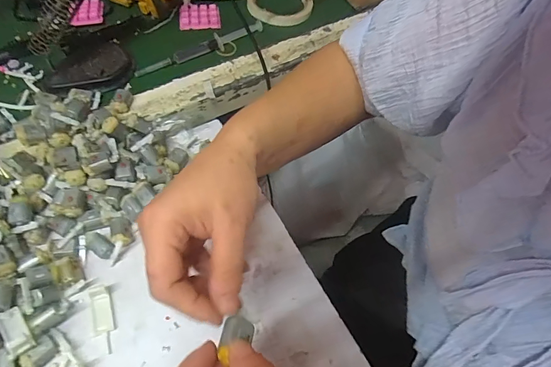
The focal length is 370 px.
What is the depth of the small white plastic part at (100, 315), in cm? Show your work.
Edge pixels: (98, 285), (109, 354)
Actual size ≈ 6.5 cm
Apparent size = √((109 − 98)² + (354 − 285)²) = 70 px
Depth = focal length × actual size / apparent size = 370 × 6.5 / 70 = 34.4 cm
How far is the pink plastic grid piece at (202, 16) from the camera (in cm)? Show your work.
Edge pixels: (178, 17), (220, 17)
Actual size ≈ 6.2 cm
Apparent size = 220 − 178 = 42 px
Depth = focal length × actual size / apparent size = 370 × 6.2 / 42 = 54.6 cm
